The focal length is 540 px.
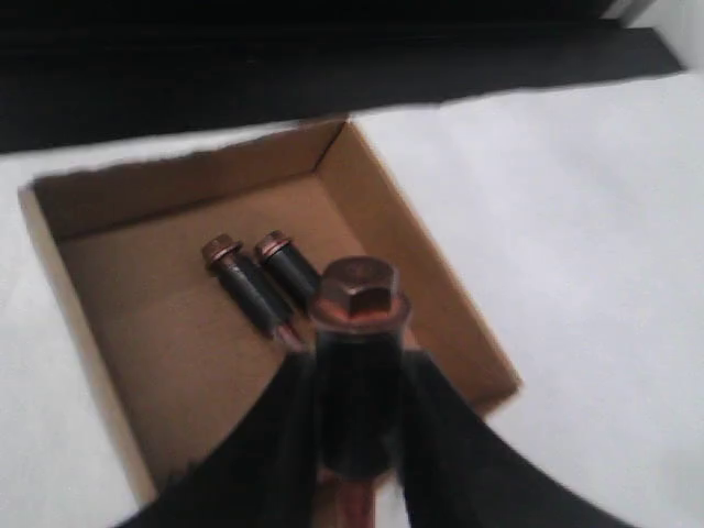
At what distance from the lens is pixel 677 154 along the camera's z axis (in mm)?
441

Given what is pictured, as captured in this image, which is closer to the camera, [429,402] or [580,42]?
[429,402]

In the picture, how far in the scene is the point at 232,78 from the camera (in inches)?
12.49

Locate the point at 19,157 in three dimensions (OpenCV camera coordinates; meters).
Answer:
(-0.146, -0.036, 0.240)

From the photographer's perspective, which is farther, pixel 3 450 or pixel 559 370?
pixel 559 370

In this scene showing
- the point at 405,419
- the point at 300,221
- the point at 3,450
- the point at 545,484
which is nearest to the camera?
the point at 545,484

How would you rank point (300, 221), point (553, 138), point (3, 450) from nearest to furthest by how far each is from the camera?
1. point (3, 450)
2. point (300, 221)
3. point (553, 138)

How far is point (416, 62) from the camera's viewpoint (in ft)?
1.255

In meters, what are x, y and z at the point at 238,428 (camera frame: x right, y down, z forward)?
(-0.018, 0.030, 0.086)

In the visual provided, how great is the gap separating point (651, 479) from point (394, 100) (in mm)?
266

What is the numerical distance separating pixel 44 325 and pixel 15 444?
1.73 inches

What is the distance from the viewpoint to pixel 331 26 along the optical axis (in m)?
0.366

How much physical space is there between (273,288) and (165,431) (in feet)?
0.247

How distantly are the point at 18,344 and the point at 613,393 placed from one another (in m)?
0.295

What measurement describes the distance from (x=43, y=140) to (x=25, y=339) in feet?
0.322

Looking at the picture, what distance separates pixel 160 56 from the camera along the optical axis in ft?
1.001

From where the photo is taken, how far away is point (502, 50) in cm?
43.1

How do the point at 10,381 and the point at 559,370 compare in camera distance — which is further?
the point at 559,370

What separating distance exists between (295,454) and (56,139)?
0.233 m

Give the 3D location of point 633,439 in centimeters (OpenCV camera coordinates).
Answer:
(15.3, 10.9, 30.0)

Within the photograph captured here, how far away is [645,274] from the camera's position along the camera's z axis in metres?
0.365

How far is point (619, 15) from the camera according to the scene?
1.740 feet

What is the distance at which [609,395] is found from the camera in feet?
1.006
